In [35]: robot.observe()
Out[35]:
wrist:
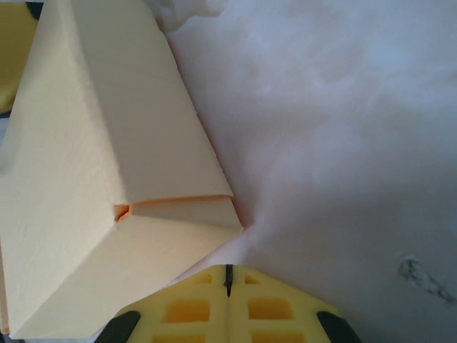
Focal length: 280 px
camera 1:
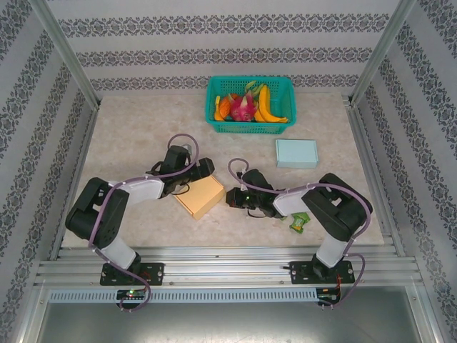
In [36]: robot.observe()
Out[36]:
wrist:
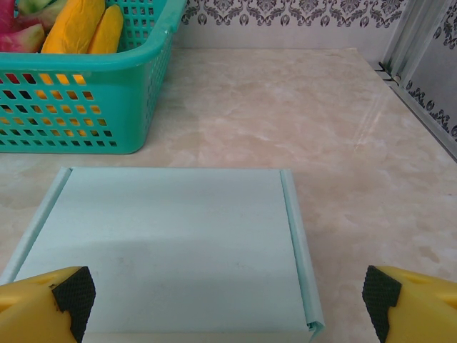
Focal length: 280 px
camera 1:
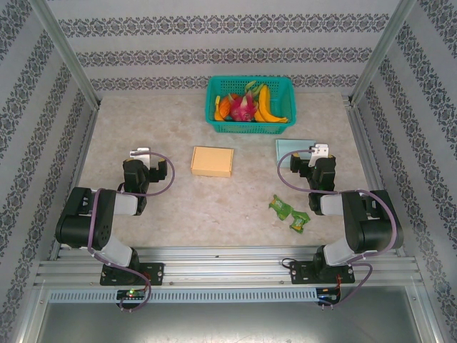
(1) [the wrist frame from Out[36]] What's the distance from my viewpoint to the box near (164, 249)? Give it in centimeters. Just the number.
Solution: 14.6
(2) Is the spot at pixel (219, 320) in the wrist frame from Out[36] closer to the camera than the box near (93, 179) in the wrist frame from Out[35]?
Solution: no
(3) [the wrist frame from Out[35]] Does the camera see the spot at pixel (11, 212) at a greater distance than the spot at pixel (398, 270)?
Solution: yes
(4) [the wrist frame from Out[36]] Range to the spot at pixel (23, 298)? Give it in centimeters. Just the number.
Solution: 6.9
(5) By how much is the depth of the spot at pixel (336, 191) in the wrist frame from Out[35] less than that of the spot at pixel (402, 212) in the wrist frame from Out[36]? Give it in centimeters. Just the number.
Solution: 14.6
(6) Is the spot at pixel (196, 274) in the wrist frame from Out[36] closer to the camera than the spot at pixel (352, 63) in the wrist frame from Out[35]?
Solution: no
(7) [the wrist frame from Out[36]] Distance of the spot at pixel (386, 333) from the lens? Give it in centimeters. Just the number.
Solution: 8.3
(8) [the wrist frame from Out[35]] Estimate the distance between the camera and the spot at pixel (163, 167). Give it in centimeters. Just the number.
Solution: 8.0
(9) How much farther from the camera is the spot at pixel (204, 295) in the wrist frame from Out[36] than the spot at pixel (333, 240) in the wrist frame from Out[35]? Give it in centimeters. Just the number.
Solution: 5.5
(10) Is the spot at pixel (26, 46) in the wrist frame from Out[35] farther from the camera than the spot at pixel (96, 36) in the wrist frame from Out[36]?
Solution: no
